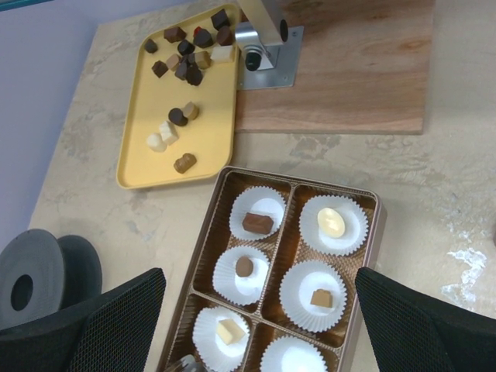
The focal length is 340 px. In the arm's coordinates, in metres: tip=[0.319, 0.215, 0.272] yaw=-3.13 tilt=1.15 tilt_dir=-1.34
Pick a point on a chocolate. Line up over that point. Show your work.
Chocolate: at (258, 224)
Where the gripper would land: (368, 299)
Gap right in the image ≈ -0.120 m
Gap up in the image ≈ 0.092 m
Image right, in the arm's axes = (cos(yaw), sin(yaw)) = (cos(-3.13), sin(-3.13)) = (-1.000, -0.012)
Image up, in the arm's axes = (-sin(yaw), cos(yaw)) = (0.012, -1.000)
Move = gap right · image right + gap up · image up = -0.120 · (-1.000, -0.012) + 0.092 · (0.012, -1.000) = (0.121, -0.091) m
Goal = tip + move = (0.319, 0.215) + (0.121, -0.091) = (0.440, 0.124) m
Length of the move = √(0.121² + (-0.091)²) = 0.151 m
Lined up already (within 0.02 m)? 0.151 ≥ 0.02, so no
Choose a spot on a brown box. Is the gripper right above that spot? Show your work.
Brown box: at (283, 247)
Where the gripper would land: (368, 299)
Gap right in the image ≈ -0.082 m
Gap up in the image ≈ 0.058 m
Image right, in the arm's axes = (cos(yaw), sin(yaw)) = (cos(-3.13), sin(-3.13)) = (-1.000, -0.012)
Image up, in the arm's axes = (-sin(yaw), cos(yaw)) = (0.012, -1.000)
Move = gap right · image right + gap up · image up = -0.082 · (-1.000, -0.012) + 0.058 · (0.012, -1.000) = (0.083, -0.057) m
Goal = tip + move = (0.319, 0.215) + (0.083, -0.057) = (0.402, 0.158) m
Length of the move = √(0.083² + (-0.057)²) = 0.101 m
Lined up (within 0.02 m)? 0.101 ≥ 0.02, so no
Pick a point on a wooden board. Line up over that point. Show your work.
Wooden board: at (356, 93)
Where the gripper would land: (368, 299)
Gap right in the image ≈ 0.019 m, ignoring height (the point only appears left of the landing spot because of the viewpoint)
Gap up in the image ≈ 0.248 m
Image right, in the arm's axes = (cos(yaw), sin(yaw)) = (cos(-3.13), sin(-3.13)) = (-1.000, -0.012)
Image up, in the arm's axes = (-sin(yaw), cos(yaw)) = (0.012, -1.000)
Move = gap right · image right + gap up · image up = 0.019 · (-1.000, -0.012) + 0.248 · (0.012, -1.000) = (-0.016, -0.248) m
Goal = tip + move = (0.319, 0.215) + (-0.016, -0.248) = (0.303, -0.033) m
Length of the move = √((-0.016)² + (-0.248)²) = 0.249 m
Lined up already (within 0.02 m)? 0.249 ≥ 0.02, so no
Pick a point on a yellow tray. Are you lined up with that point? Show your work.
Yellow tray: at (146, 170)
Where the gripper would land: (368, 299)
Gap right in the image ≈ -0.322 m
Gap up in the image ≈ 0.208 m
Image right, in the arm's axes = (cos(yaw), sin(yaw)) = (cos(-3.13), sin(-3.13)) = (-1.000, -0.012)
Image up, in the arm's axes = (-sin(yaw), cos(yaw)) = (0.012, -1.000)
Move = gap right · image right + gap up · image up = -0.322 · (-1.000, -0.012) + 0.208 · (0.012, -1.000) = (0.324, -0.204) m
Goal = tip + move = (0.319, 0.215) + (0.324, -0.204) = (0.643, 0.011) m
Length of the move = √(0.324² + (-0.204)²) = 0.383 m
Lined up (within 0.02 m)? 0.383 ≥ 0.02, so no
